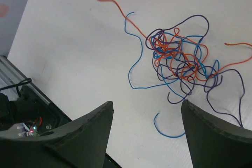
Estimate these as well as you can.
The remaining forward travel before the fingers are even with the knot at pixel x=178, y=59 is 13 cm.
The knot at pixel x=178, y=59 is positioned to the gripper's right.
